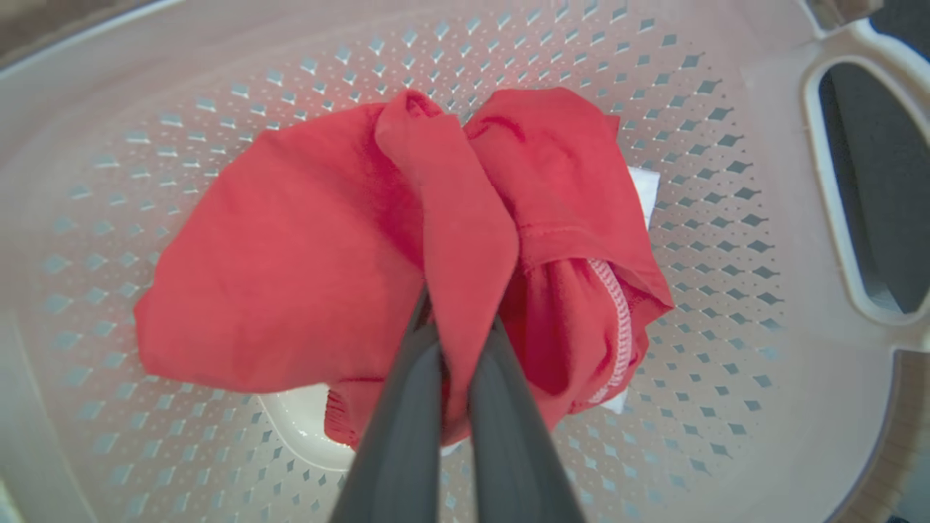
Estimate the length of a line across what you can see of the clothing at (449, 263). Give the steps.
True span ≈ 23.4 cm
Edges: (135, 313), (647, 233)
Apparent span = √((647 - 135)² + (313 - 233)²) = 518 px
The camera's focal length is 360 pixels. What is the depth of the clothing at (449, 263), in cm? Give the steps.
Distance = focal length · true span / apparent span = 360 · 23.4 / 518 = 16.3 cm
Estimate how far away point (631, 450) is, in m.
0.17
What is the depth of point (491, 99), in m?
0.19
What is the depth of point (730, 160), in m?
0.16
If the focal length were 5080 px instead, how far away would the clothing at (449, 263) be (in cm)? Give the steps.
Distance = focal length · true span / apparent span = 5080 · 23.4 / 518 = 229.5 cm
